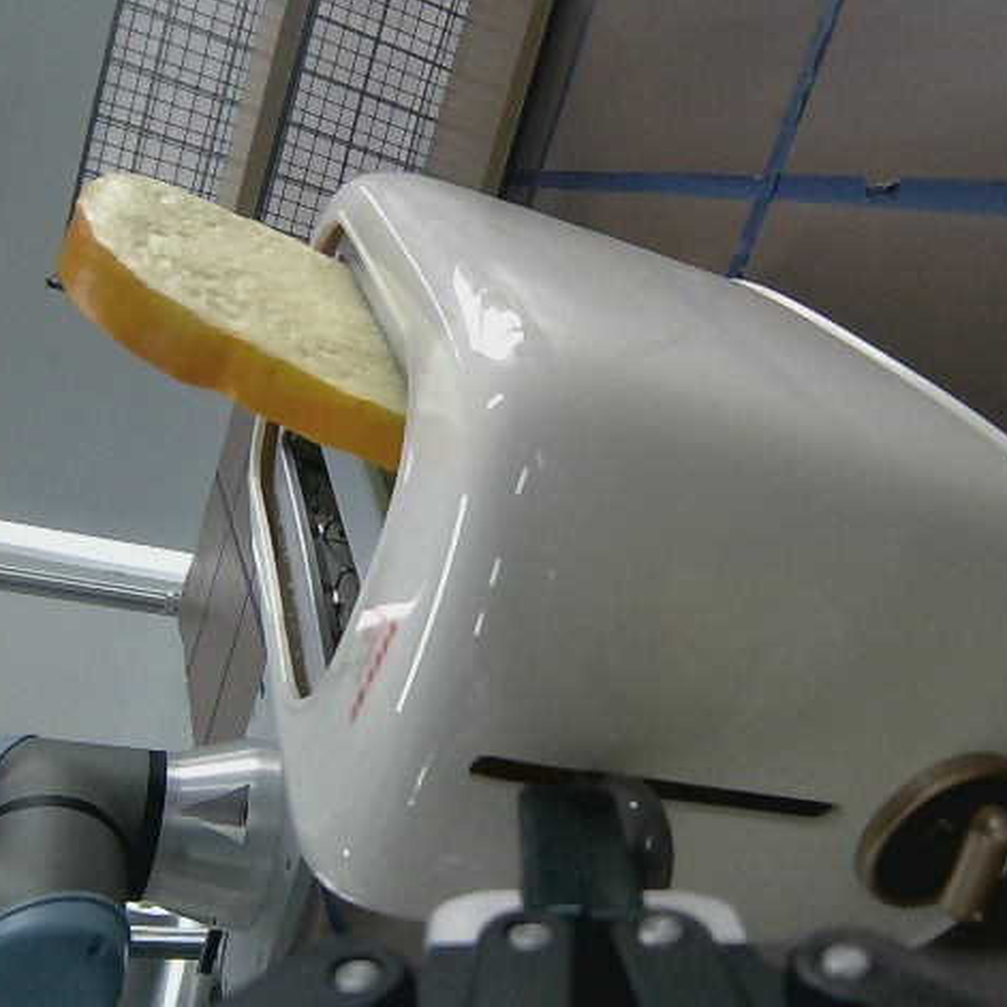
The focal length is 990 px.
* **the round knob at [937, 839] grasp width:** 2.7 centimeters
